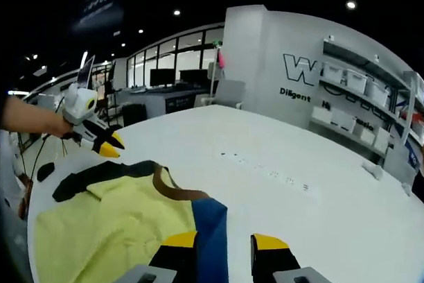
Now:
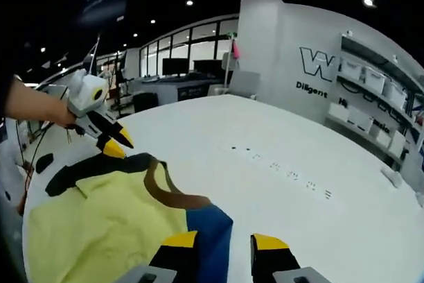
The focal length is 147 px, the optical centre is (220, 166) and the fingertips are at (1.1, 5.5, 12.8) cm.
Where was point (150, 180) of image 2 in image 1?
[158, 180]
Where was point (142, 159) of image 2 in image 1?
[146, 165]
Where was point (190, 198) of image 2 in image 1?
[191, 192]
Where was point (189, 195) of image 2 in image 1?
[190, 190]
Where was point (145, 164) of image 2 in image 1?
[150, 169]
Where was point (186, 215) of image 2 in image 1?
[191, 205]
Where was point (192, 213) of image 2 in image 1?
[196, 203]
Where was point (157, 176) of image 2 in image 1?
[163, 177]
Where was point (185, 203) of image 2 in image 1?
[188, 197]
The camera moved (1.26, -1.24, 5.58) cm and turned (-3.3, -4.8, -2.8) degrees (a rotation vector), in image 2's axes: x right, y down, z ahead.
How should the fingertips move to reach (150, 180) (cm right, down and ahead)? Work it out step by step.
Match in image 1: (158, 180)
Lens distortion: small
With the camera's turn undone = (158, 180) rotated by (3.3, 4.8, 2.8) degrees = (172, 169)
Disparity in x = 172 - 150 = 22 px
Pixels from centre = 172 - 220 = -48 px
Depth = (focal length * move right - pixels from centre * move ahead) / disparity = (147 * 1.26 - (-48) * 5.58) / 22 = (185.22 - (-267.84)) / 22 = 453.06 / 22 = 20.6 cm
Right of the camera ≈ -10.8 cm
Down from the camera ≈ 2.2 cm
Offset = (right, down, depth) - fingertips = (-10.8, 2.2, 20.6) - (1.1, 5.5, 12.8) = (-11.9, -3.3, 7.8) cm
Would closing now pinch that exact spot? no
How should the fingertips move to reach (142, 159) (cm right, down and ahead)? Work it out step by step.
Match in image 1: (146, 165)
Lens distortion: small
With the camera's turn undone = (146, 165) rotated by (3.3, 4.8, 2.8) degrees = (161, 154)
Disparity in x = 161 - 142 = 19 px
Pixels from centre = 161 - 220 = -59 px
Depth = (focal length * move right - pixels from centre * move ahead) / disparity = (147 * 1.26 - (-59) * 5.58) / 19 = (185.22 - (-329.22)) / 19 = 514.44 / 19 = 27.1 cm
Right of the camera ≈ -16.2 cm
Down from the camera ≈ -1.5 cm
Offset = (right, down, depth) - fingertips = (-16.2, -1.5, 27.1) - (1.1, 5.5, 12.8) = (-17.3, -7.0, 14.3) cm
Would closing now pinch that exact spot? no
